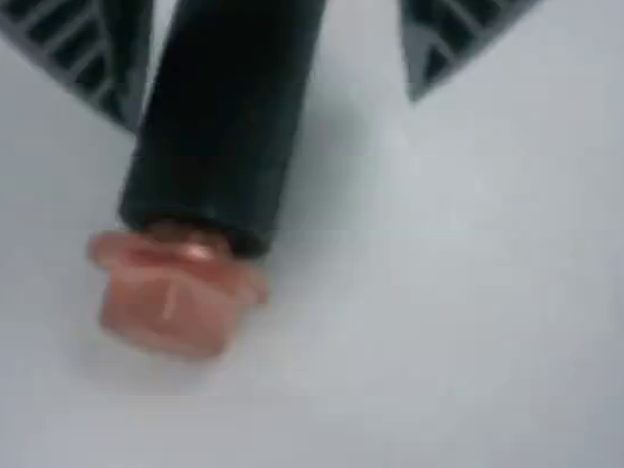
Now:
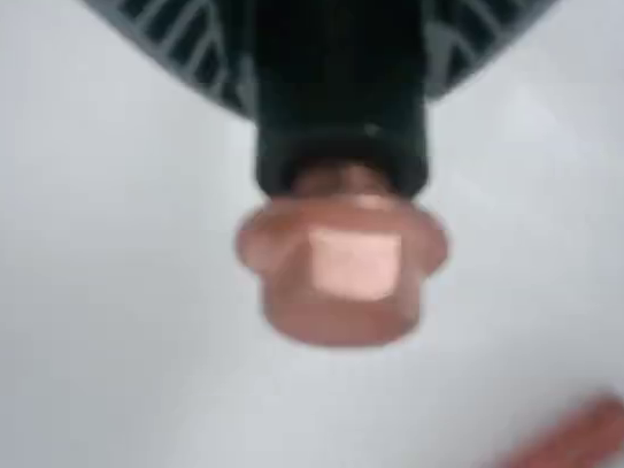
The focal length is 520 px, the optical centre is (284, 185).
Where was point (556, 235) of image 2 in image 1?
out of view
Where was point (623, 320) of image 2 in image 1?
out of view
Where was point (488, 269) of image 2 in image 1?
[609, 265]
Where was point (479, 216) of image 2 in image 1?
[613, 194]
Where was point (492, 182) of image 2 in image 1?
out of view
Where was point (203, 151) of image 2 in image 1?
hidden
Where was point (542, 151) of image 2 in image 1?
out of view
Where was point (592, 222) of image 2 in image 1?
out of view
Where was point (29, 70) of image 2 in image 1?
out of view
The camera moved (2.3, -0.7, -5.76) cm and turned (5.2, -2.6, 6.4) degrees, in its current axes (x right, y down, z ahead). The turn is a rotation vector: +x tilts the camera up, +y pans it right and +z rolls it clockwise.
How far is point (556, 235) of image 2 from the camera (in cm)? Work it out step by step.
Match in image 1: out of view, so can't triangulate
Depth by eye ≈ 19.3 cm
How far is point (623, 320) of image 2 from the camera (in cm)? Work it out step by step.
Match in image 1: out of view, so can't triangulate
Depth by eye ≈ 19.6 cm
